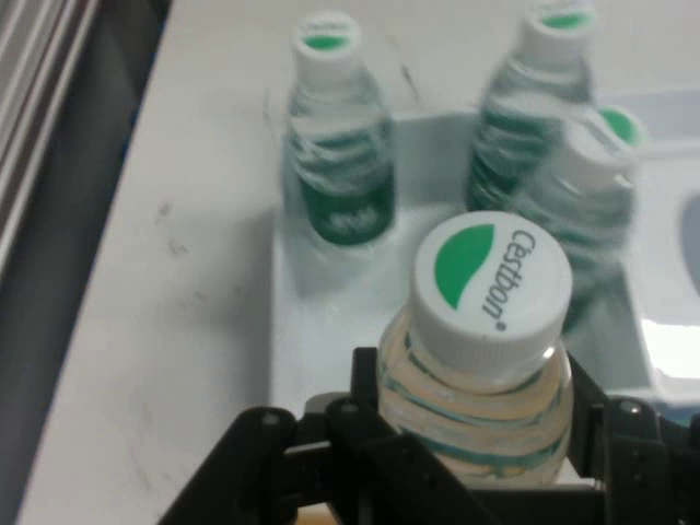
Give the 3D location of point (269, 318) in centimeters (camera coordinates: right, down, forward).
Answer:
(-5.5, 3.9, 45.1)

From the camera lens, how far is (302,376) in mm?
425

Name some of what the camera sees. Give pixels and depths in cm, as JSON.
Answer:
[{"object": "held bottle", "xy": [481, 361], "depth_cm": 13.4}]

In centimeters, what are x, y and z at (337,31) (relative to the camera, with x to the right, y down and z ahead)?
(-0.6, -10.4, 29.9)

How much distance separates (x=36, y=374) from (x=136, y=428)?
150 millimetres

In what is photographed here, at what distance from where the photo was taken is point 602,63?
1.700 ft

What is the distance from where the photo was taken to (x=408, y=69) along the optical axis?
539 millimetres

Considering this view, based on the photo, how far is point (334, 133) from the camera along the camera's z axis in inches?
13.54

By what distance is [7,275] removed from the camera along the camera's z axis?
0.501m

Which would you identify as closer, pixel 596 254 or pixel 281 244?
pixel 596 254

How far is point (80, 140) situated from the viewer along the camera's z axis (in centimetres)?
61.2

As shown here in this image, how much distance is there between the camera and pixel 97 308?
18.46 inches

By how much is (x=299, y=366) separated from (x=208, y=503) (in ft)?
1.056

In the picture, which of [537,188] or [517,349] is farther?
[537,188]

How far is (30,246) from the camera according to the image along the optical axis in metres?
0.530

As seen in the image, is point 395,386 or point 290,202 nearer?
point 395,386

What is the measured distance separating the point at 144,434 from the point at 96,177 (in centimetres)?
31.0

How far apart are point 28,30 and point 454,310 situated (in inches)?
23.44
